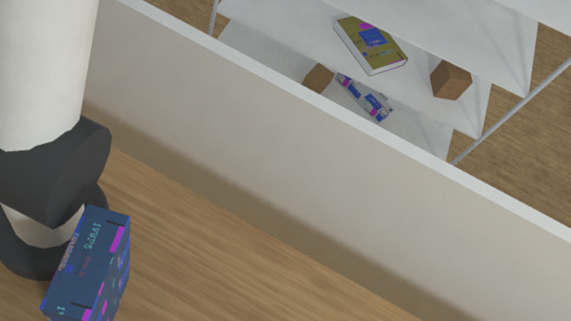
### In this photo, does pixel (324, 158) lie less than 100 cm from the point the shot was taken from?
Yep.

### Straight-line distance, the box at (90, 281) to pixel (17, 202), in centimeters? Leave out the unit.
8.7

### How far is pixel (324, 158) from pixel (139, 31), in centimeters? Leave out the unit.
29.6

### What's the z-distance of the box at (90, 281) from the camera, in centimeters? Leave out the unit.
37.5

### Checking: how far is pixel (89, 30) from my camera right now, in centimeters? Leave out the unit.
33.8

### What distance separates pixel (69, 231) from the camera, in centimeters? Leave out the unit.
51.1

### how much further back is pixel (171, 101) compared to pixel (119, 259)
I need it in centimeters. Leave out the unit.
29.4

